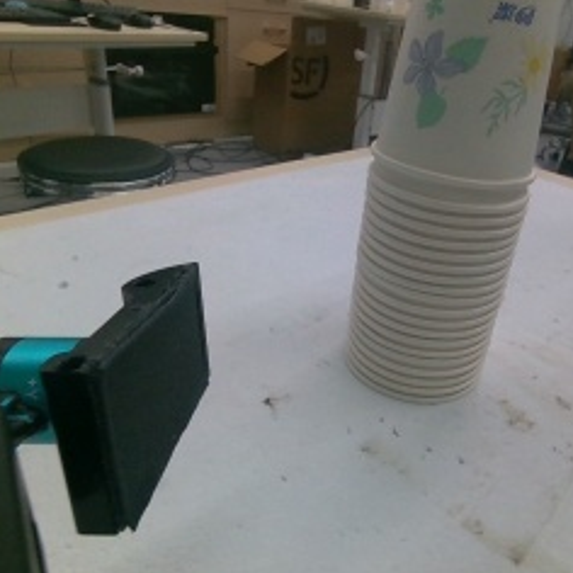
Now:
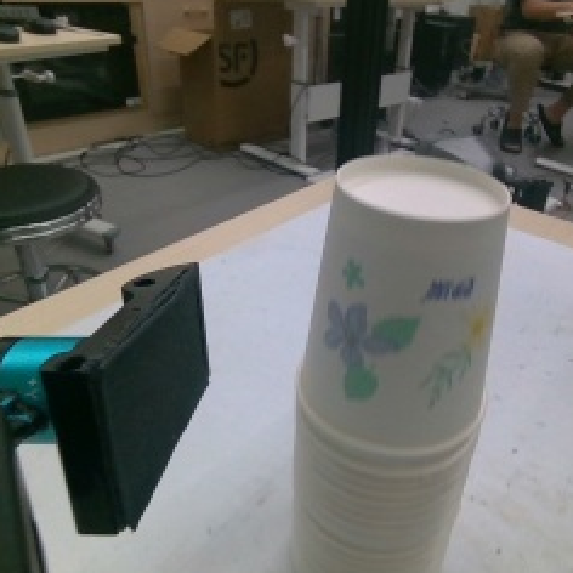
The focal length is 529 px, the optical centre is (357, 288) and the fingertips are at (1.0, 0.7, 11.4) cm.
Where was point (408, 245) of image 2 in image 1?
out of view
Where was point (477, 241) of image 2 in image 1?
out of view
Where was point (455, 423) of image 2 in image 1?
[507, 162]
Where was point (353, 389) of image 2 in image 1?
[424, 117]
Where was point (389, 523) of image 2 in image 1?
[442, 266]
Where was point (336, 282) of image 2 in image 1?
[419, 21]
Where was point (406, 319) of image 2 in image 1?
[476, 38]
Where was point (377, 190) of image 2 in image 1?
out of view
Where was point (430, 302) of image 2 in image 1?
[497, 22]
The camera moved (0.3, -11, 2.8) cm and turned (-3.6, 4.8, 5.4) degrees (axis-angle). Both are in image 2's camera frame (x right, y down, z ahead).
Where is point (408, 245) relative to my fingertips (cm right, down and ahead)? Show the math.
Match in image 1: out of view, so can't triangulate
Depth by eye ≈ 14.2 cm
Right of the camera = (x - centre x) × depth / focal length = (408 - 357) × 14.2 / 529 = 1.4 cm
Down from the camera = (y - centre y) × depth / focal length = (245 - 288) × 14.2 / 529 = -1.2 cm
Offset = (right, down, depth) - fingertips = (1.4, -1.2, 14.2) - (1.0, 0.7, 11.4) = (0.4, -1.9, 2.8) cm
Would the fingertips close on that exact spot? no
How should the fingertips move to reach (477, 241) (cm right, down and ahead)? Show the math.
Match in image 1: out of view, so can't triangulate
Depth by eye ≈ 14.5 cm
Right of the camera = (x - centre x) × depth / focal length = (477 - 357) × 14.5 / 529 = 3.3 cm
Down from the camera = (y - centre y) × depth / focal length = (241 - 288) × 14.5 / 529 = -1.3 cm
Offset = (right, down, depth) - fingertips = (3.3, -1.3, 14.5) - (1.0, 0.7, 11.4) = (2.3, -2.0, 3.1) cm
Would the fingertips close on that exact spot? no
